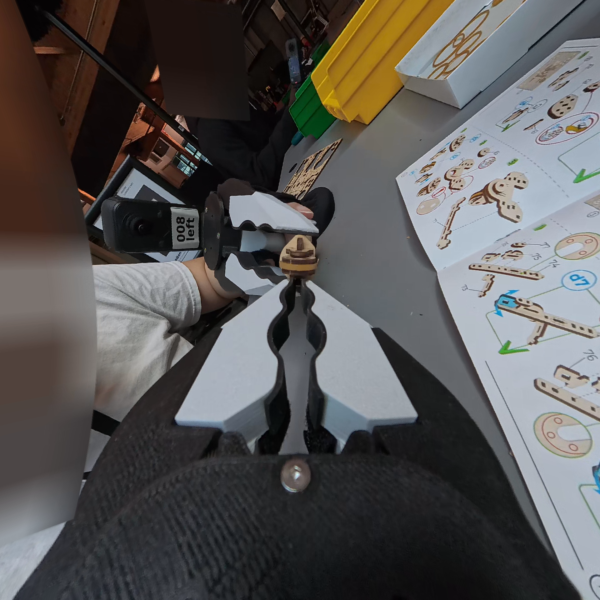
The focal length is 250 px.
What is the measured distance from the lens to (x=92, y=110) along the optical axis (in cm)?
406.9

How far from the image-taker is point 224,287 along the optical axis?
23.9cm

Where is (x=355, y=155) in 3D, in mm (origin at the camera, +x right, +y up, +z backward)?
(87, 228, -396)

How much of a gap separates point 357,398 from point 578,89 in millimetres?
232

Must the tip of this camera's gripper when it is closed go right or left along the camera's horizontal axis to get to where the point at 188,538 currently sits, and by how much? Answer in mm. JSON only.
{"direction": "left", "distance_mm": 17}

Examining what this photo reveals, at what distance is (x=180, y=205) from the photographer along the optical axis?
0.797 feet

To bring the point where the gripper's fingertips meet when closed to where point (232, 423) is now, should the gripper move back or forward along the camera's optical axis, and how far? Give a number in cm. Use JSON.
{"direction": "back", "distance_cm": 8.9}

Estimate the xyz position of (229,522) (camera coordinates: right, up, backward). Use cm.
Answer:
(-1.2, -3.9, -4.4)

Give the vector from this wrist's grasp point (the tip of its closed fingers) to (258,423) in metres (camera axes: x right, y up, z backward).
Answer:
(-0.010, -0.048, 0.083)

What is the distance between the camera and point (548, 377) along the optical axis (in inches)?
4.07

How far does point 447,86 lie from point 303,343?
280mm

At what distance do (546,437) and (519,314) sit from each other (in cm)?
5.2

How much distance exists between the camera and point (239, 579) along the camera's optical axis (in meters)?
0.038

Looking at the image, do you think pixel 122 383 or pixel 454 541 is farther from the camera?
pixel 122 383

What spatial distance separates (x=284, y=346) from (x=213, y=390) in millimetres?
200

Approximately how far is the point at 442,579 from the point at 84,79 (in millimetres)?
5975

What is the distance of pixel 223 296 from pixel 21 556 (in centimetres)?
35.7

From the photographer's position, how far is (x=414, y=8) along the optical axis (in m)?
0.334

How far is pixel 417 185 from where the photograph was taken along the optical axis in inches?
8.92

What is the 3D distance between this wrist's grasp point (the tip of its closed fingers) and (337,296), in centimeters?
10.1

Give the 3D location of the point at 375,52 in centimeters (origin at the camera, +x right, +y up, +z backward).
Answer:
(10.8, 35.2, -35.9)

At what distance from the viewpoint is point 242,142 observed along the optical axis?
93.1 cm

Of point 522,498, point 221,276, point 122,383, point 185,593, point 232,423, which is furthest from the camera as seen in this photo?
point 122,383

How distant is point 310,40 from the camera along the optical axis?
2.150 meters

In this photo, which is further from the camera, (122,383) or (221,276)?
(122,383)

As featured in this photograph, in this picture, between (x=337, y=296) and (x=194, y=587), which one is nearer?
(x=194, y=587)

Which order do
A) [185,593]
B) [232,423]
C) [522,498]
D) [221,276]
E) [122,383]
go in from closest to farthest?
[185,593] → [232,423] → [522,498] → [221,276] → [122,383]
